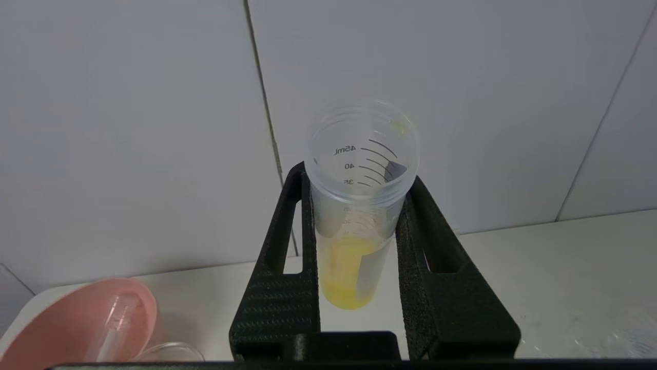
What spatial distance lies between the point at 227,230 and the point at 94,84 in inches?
9.02

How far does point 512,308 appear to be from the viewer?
39.8 centimetres

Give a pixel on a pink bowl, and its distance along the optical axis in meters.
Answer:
[61,324], 0.381 meters

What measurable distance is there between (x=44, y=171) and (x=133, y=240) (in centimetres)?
13.3

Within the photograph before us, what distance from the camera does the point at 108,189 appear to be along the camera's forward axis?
1.303 ft

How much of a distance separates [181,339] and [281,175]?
238mm

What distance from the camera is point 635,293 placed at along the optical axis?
1.298ft

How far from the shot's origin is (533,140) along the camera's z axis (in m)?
0.40

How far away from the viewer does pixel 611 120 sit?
0.40 meters

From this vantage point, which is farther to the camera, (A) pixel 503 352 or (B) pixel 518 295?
(B) pixel 518 295

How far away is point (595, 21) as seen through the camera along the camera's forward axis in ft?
1.07

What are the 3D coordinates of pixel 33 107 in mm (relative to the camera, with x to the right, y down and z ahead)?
(-296, -76, 332)

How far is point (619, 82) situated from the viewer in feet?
1.21

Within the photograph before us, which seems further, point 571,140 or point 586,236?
point 586,236

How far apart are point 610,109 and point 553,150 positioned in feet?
0.24

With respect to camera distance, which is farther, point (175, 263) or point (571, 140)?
point (175, 263)

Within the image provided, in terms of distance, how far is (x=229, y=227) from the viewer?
17.74 inches

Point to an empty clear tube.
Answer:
[111,327]

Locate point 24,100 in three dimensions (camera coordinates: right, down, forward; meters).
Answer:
(-0.300, -0.081, 0.328)
